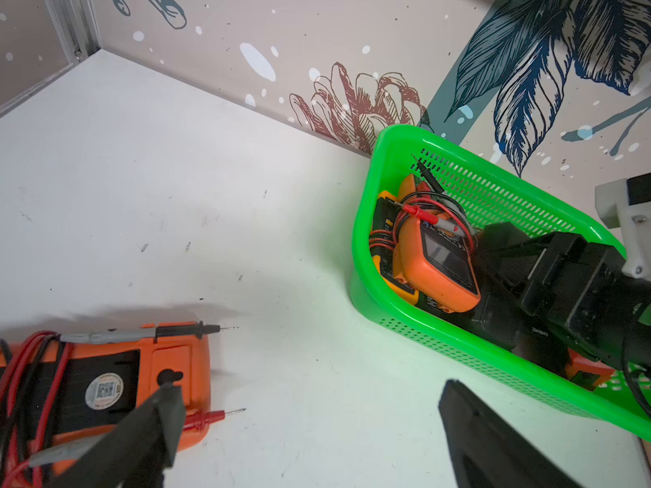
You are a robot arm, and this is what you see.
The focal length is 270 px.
Depth-wise, which is further back, the surface at (186,100) or the orange multimeter at (66,393)?
surface at (186,100)

Depth reading at the surface at (288,54)? Report lengths in mm. Number only.
415

Straight-line distance, the orange multimeter at (66,393) to the surface at (326,95)? Report lengths in mm. Number only.
460

Camera-to-surface at (326,95) range? Report lengths in mm. Number only.
453

From where the camera stands, is the surface at (138,209) or the surface at (38,308) closer?
surface at (38,308)

So how far away from us is the surface at (44,286) in this picture? Report lengths in mm. Number only.
222

What's the depth of the surface at (633,333) in this frame? Report lengths in mm. Number only.
195

How far is the surface at (38,308) located from the surface at (44,286)? Report lengths in mm. Number only.
18

